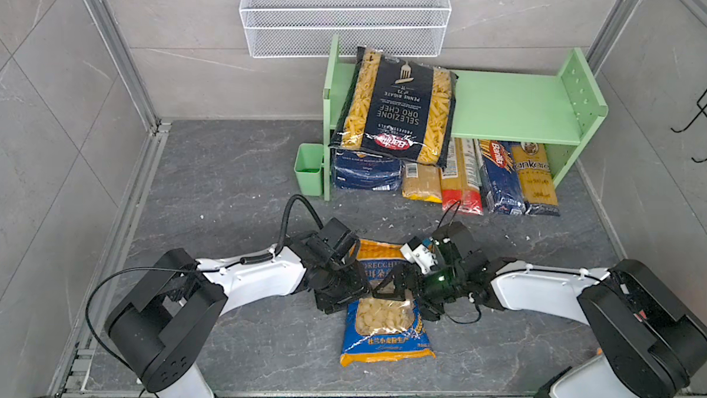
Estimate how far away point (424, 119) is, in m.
0.791
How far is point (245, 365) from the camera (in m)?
0.820
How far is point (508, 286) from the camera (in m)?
0.637
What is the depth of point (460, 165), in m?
0.927
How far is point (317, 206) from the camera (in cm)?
104.4
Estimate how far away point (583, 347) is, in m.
0.834
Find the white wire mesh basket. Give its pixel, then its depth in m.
(288, 26), 0.897 m
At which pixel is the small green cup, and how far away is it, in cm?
(308, 162), 108.9 cm
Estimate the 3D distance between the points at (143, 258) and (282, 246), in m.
0.480
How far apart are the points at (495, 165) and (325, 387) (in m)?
0.555
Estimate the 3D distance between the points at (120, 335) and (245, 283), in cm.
14.3
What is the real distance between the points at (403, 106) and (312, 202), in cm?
37.6
